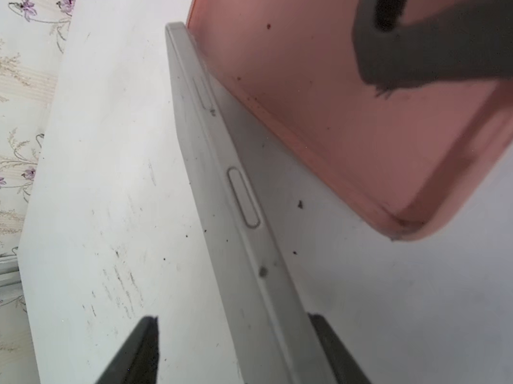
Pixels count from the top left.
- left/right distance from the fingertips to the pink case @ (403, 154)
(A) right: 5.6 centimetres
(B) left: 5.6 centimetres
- A
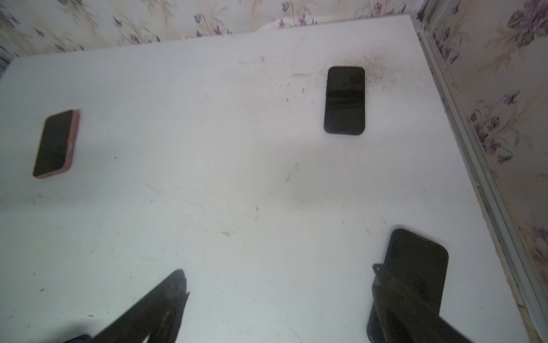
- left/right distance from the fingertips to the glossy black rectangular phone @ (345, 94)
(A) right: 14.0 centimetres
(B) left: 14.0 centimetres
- A
